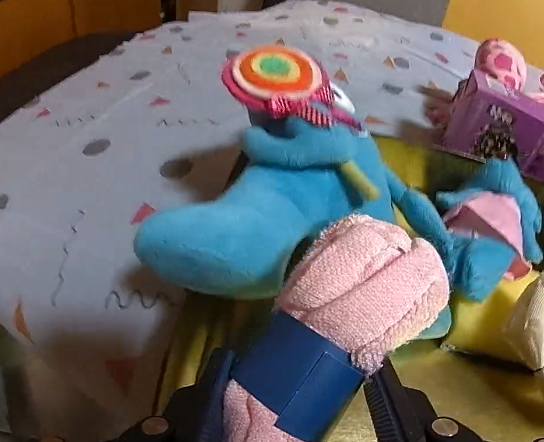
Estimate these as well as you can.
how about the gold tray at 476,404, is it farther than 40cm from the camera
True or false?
false
